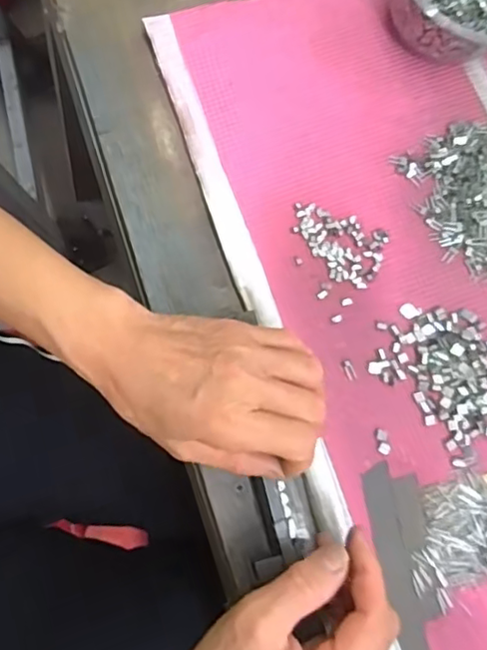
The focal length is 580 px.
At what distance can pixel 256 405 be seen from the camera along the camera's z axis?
310 millimetres

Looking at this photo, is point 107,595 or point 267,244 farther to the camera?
point 107,595

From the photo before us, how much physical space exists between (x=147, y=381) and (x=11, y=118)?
30.50 inches

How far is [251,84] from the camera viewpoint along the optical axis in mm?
406

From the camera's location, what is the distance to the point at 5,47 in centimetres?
89.7

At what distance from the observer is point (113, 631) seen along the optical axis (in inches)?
21.16

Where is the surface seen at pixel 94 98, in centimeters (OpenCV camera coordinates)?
(-10.8, -16.6, 38.9)

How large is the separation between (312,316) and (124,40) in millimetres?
241

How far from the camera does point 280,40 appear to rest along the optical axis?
0.416 m

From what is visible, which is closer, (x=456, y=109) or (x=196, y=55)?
(x=196, y=55)

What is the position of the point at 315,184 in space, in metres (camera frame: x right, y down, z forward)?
(0.048, -0.101, 0.406)

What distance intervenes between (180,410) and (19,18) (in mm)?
1090

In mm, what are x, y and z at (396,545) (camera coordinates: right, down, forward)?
(88, 129, 396)

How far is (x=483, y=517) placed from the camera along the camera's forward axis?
40.5 cm

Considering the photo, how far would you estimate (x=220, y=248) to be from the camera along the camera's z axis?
1.297 ft

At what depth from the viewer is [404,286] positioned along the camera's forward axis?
41.5 centimetres

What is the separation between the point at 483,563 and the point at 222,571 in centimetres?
15.7

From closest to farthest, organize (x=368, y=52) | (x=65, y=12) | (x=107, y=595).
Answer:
(x=65, y=12) < (x=368, y=52) < (x=107, y=595)

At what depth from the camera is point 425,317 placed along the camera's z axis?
0.412 metres

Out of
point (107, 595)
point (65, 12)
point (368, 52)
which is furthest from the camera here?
point (107, 595)

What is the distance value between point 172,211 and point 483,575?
295 millimetres

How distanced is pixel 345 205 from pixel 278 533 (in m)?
0.214
